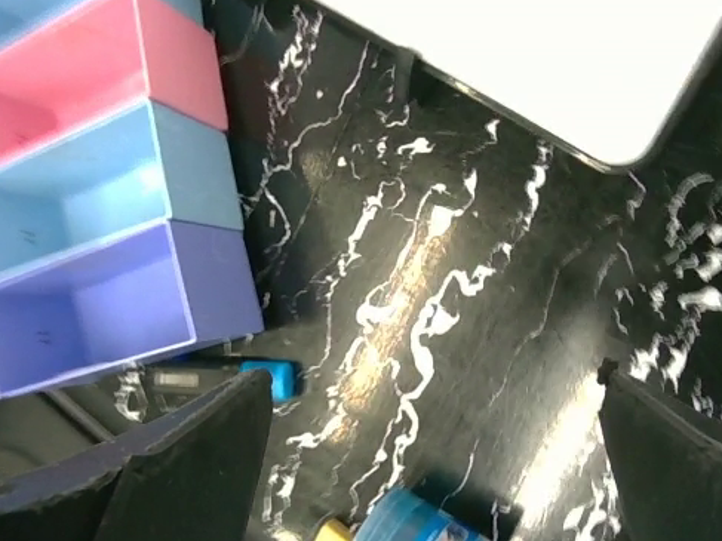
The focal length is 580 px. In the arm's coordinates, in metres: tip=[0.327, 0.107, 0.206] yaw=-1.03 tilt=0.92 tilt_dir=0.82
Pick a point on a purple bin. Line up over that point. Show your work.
Purple bin: at (28, 323)
Where the gripper would land: (551, 339)
Gap right in the image ≈ -0.356 m
Gap up in the image ≈ 0.010 m
Image right, in the arm's axes = (cos(yaw), sin(yaw)) = (cos(-1.03), sin(-1.03)) = (0.515, -0.857)
Image up, in the arm's axes = (-sin(yaw), cos(yaw)) = (0.857, 0.515)
Move = gap right × image right + gap up × image up = -0.356 × (0.515, -0.857) + 0.010 × (0.857, 0.515) = (-0.175, 0.310) m
Target = tip + move = (0.327, 0.107) + (-0.175, 0.310) = (0.152, 0.417) m
Length of the move = √((-0.175)² + 0.310²) = 0.356 m
Lined up to begin with (within 0.02 m)? 0.356 ≥ 0.02, so no
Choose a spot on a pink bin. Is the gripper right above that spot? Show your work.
Pink bin: at (122, 49)
Where the gripper would land: (551, 339)
Gap right in the image ≈ -0.290 m
Gap up in the image ≈ 0.201 m
Image right, in the arm's axes = (cos(yaw), sin(yaw)) = (cos(-1.03), sin(-1.03)) = (0.515, -0.857)
Image up, in the arm's axes = (-sin(yaw), cos(yaw)) = (0.857, 0.515)
Move = gap right × image right + gap up × image up = -0.290 × (0.515, -0.857) + 0.201 × (0.857, 0.515) = (0.023, 0.352) m
Target = tip + move = (0.327, 0.107) + (0.023, 0.352) = (0.350, 0.459) m
Length of the move = √(0.023² + 0.352²) = 0.353 m
Lined up (within 0.02 m)? 0.353 ≥ 0.02, so no
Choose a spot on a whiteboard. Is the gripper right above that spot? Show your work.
Whiteboard: at (583, 37)
Where the gripper would land: (551, 339)
Gap right in the image ≈ 0.024 m
Gap up in the image ≈ 0.151 m
Image right, in the arm's axes = (cos(yaw), sin(yaw)) = (cos(-1.03), sin(-1.03)) = (0.515, -0.857)
Image up, in the arm's axes = (-sin(yaw), cos(yaw)) = (0.857, 0.515)
Move = gap right × image right + gap up × image up = 0.024 × (0.515, -0.857) + 0.151 × (0.857, 0.515) = (0.142, 0.057) m
Target = tip + move = (0.327, 0.107) + (0.142, 0.057) = (0.469, 0.164) m
Length of the move = √(0.142² + 0.057²) = 0.153 m
Lined up (within 0.02 m)? 0.153 ≥ 0.02, so no
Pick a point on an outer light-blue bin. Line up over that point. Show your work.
Outer light-blue bin: at (144, 166)
Where the gripper would land: (551, 339)
Gap right in the image ≈ -0.293 m
Gap up in the image ≈ 0.124 m
Image right, in the arm's axes = (cos(yaw), sin(yaw)) = (cos(-1.03), sin(-1.03)) = (0.515, -0.857)
Image up, in the arm's axes = (-sin(yaw), cos(yaw)) = (0.857, 0.515)
Move = gap right × image right + gap up × image up = -0.293 × (0.515, -0.857) + 0.124 × (0.857, 0.515) = (-0.045, 0.315) m
Target = tip + move = (0.327, 0.107) + (-0.045, 0.315) = (0.282, 0.422) m
Length of the move = √((-0.045)² + 0.315²) = 0.318 m
Lined up to begin with (within 0.02 m)? 0.318 ≥ 0.02, so no
